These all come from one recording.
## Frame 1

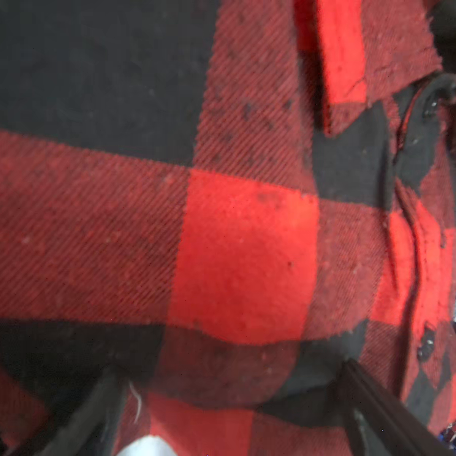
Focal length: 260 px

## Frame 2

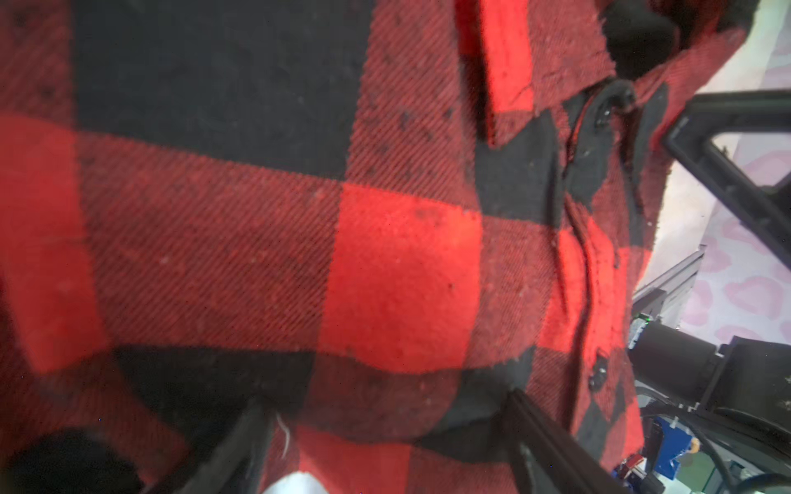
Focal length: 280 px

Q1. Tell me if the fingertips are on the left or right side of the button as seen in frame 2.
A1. left

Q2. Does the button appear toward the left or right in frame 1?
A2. right

